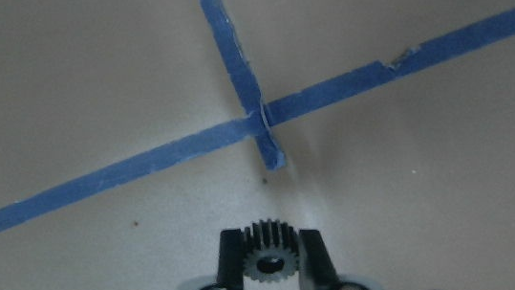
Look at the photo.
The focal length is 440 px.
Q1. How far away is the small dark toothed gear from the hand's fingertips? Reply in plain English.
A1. About 1.3 centimeters.

